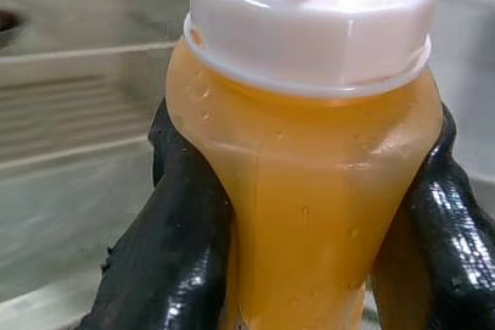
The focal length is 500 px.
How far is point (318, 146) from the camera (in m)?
0.062
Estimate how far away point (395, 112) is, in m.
0.065
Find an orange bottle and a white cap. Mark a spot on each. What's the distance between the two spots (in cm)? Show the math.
Orange bottle: at (303, 91), depth: about 6.0 cm
White cap: at (308, 12), depth: about 5.6 cm
Gap in the image plane: about 0.9 cm
Depth gap = 6.0 - 5.6 = 0.4 cm
Distance = sqrt(gap in the image plane^2 + depth gap^2) = sqrt(0.9^2 + 0.4^2) = 1.0 cm
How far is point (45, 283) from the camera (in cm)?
79.0
